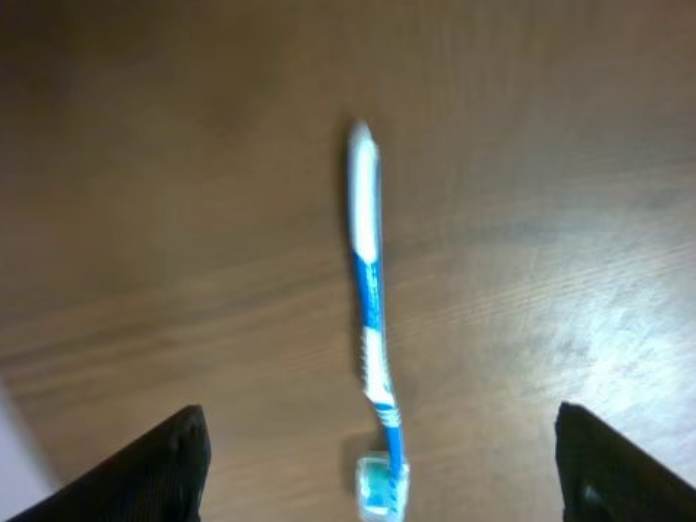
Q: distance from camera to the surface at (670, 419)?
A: Approximately 8.4 in
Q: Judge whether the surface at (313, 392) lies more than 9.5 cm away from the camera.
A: Yes
